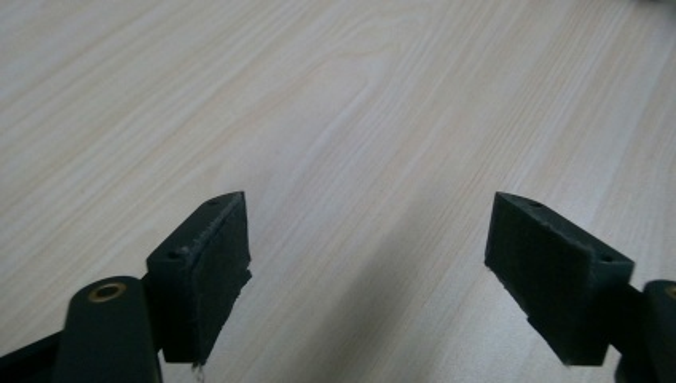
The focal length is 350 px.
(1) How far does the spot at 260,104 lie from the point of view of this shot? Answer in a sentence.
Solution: From where the picture was taken, the spot at 260,104 is about 17.7 centimetres away.
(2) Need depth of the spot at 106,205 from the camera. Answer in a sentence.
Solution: The spot at 106,205 sits 15.6 centimetres from the camera.
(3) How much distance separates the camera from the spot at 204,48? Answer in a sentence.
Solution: The spot at 204,48 has a depth from the camera of 19.3 centimetres.
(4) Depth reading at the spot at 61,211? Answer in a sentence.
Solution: The spot at 61,211 sits 15.5 centimetres from the camera.
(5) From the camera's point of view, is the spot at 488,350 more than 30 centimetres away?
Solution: No.
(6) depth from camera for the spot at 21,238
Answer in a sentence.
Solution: The scene depth at the spot at 21,238 is 15.0 centimetres.
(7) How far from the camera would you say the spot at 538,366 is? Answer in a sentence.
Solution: The range from the camera to the spot at 538,366 is 13.0 centimetres.
